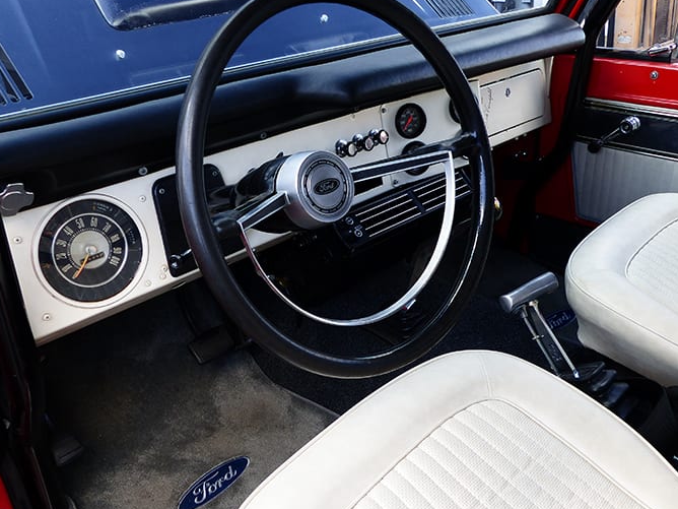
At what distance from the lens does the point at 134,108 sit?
109 centimetres

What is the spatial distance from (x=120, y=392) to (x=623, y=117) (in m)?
1.54

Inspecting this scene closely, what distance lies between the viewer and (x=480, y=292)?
2.02 m

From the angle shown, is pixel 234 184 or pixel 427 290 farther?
pixel 427 290

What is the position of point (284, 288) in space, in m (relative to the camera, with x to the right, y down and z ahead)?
(-0.12, 0.08, 1.45)

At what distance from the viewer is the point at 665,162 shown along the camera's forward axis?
5.57 feet

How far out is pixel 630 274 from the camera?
124 cm

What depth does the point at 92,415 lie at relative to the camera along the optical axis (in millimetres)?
1583

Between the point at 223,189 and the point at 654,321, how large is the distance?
792mm

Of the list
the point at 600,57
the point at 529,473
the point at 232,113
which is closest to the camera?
the point at 529,473

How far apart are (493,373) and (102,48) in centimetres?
92

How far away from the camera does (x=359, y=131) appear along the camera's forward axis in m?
1.33

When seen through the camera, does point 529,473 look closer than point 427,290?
Yes

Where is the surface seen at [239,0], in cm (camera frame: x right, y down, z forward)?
(-21, -54, 135)

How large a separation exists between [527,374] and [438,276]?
3.50 ft

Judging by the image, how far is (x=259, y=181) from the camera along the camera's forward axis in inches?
40.1

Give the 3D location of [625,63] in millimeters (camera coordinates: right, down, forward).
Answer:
(785, -523, 1711)

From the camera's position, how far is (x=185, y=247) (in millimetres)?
1115

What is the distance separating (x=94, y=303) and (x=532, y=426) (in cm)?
71

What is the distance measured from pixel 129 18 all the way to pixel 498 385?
0.95 m

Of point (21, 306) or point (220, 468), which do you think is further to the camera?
point (220, 468)

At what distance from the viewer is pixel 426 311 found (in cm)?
188

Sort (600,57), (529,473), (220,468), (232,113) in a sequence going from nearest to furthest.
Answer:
1. (529,473)
2. (232,113)
3. (220,468)
4. (600,57)
